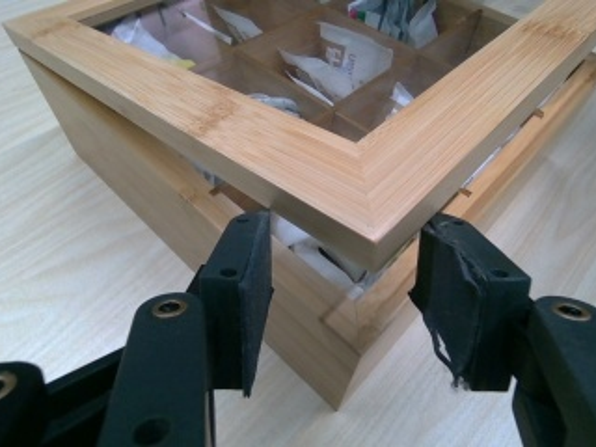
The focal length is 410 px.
Point to the lid. (328, 168)
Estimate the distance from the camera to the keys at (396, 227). Not visible.
Between the spot at pixel (54, 94) and the spot at pixel (19, 73), what's the distance? 152 mm.
how far the spot at pixel (364, 390) from the spot at pixel (354, 99) 136 mm.
